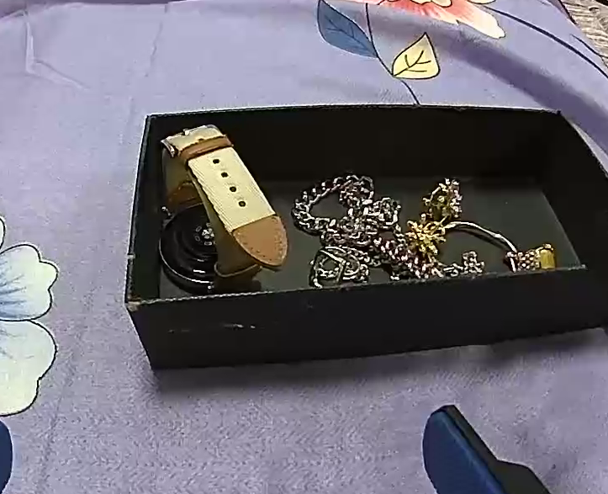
**How far does the surface at <377, 2> lie from the point of view of this shot, in millimeters? Just the number.**
373

**Is the surface at <101, 236> less than 500mm out from the lens? Write 1 for yes and 0 for no.**
1

**distance from camera to the surface at <170, 480>, in millimeters? Just the number.**
147

**What's the z-distance of the surface at <238, 23> from the camera, in millimeters? Just the number.**
334

**What's the camera's distance to the surface at <341, 415>, in millimeters? Just the number.**
169

**Camera-to-surface at <111, 256> range, in millimeters? Just the number.**
204

